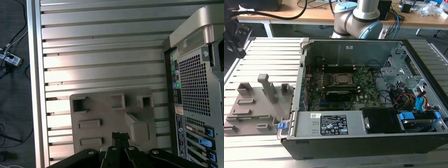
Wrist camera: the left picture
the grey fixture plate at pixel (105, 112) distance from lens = 36.2 cm
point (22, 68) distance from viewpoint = 118.9 cm
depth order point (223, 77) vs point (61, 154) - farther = point (61, 154)
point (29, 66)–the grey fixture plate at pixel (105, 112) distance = 110.8 cm
